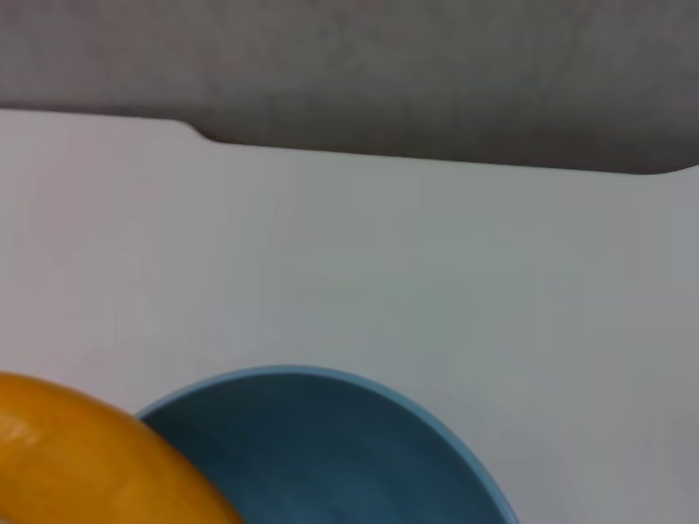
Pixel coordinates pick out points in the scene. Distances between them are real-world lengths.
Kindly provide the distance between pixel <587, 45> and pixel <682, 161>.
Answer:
9.8 centimeters or so.
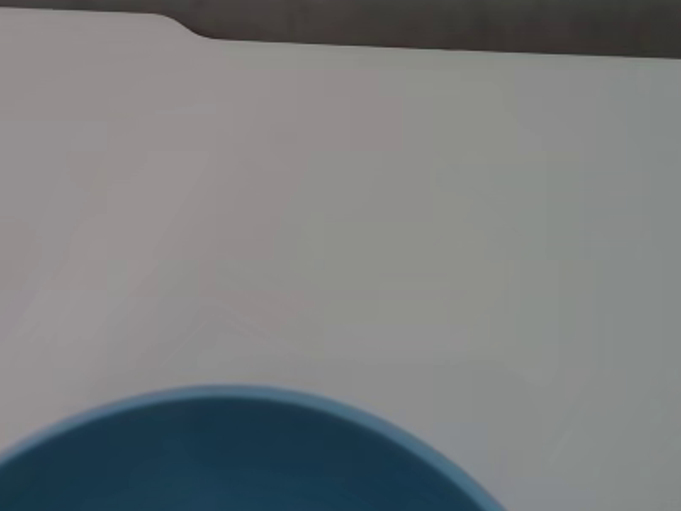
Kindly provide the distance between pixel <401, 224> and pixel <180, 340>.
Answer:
10.3 centimeters or so.
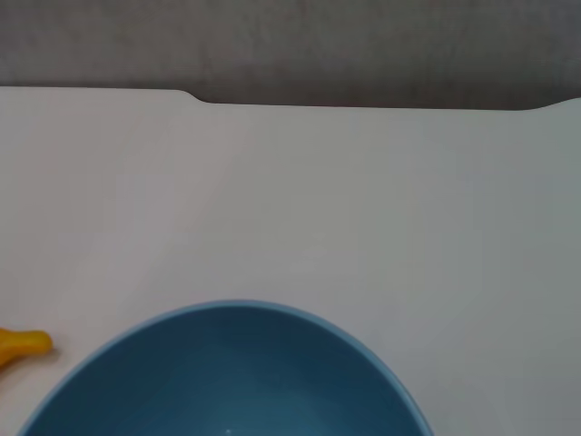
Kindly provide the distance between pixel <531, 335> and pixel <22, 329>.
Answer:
33.2 centimeters or so.
